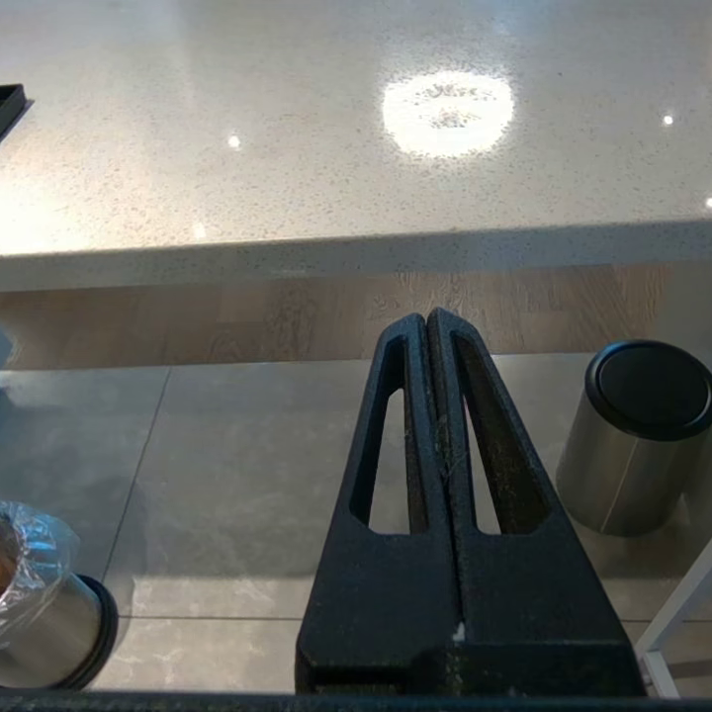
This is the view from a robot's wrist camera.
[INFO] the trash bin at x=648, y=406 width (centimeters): 19
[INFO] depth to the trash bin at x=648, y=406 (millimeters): 967
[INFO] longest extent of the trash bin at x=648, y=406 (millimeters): 356
